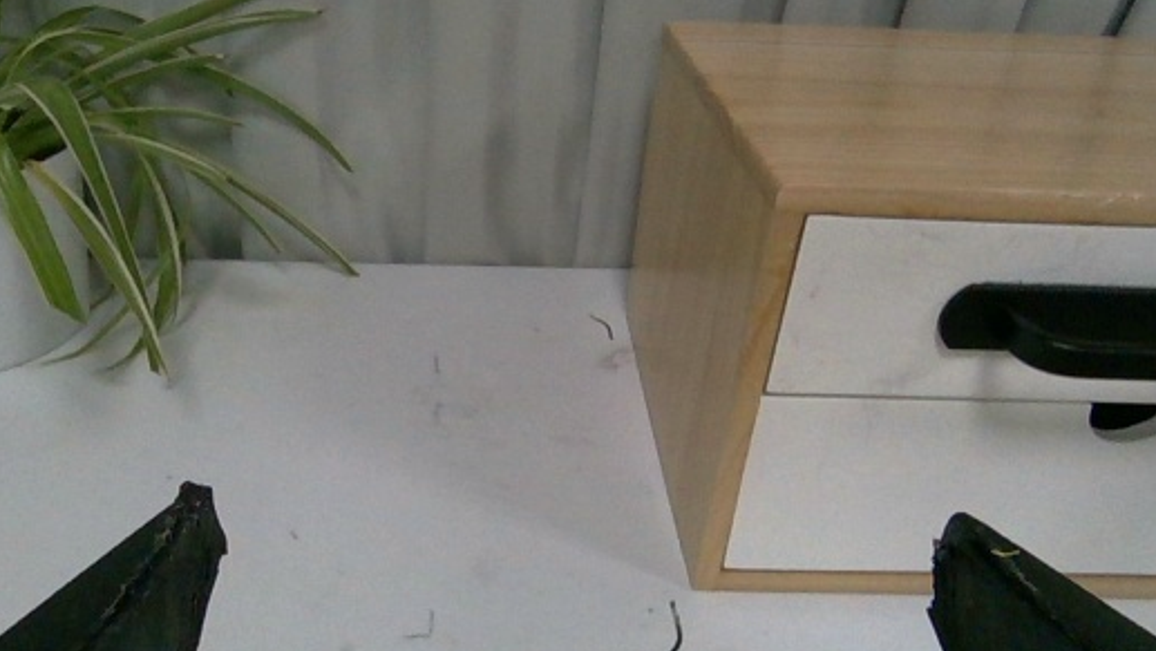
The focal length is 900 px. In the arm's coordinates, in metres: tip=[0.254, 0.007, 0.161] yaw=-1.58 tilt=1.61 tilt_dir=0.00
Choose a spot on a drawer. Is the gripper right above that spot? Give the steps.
Drawer: at (875, 307)
Going straight down, the gripper lands: below the picture
Offset right in the picture ≈ 0.145 m
Offset up in the picture ≈ 0.223 m
Picture right, in the arm's axes = (cos(yaw), sin(yaw)) = (cos(-1.58), sin(-1.58)) = (-0.009, -1.000)
Picture up, in the arm's axes = (-sin(yaw), cos(yaw)) = (1.000, -0.009)
Move = offset right × picture right + offset up × picture up = 0.145 × (-0.009, -1.000) + 0.223 × (1.000, -0.009) = (0.222, -0.147) m
Target = tip + move = (0.254, 0.007) + (0.222, -0.147) = (0.476, -0.140) m
Distance to move = √(0.222² + (-0.147)²) = 0.266 m
Lined up (within 0.02 m)? 0.266 ≥ 0.02, so no
